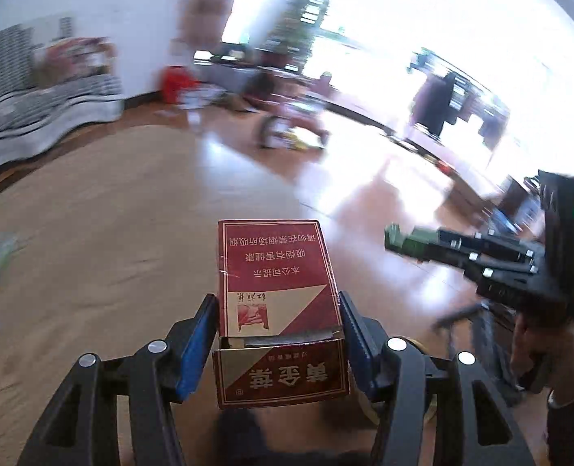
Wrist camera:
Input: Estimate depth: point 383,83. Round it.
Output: 8 feet
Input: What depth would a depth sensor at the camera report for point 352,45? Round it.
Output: 7 feet
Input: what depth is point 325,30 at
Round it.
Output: 7 feet
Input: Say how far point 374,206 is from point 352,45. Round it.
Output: 7 feet
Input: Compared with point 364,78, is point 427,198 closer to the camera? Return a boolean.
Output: true
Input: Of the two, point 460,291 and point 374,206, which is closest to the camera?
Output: point 460,291
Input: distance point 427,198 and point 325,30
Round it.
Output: 7 feet
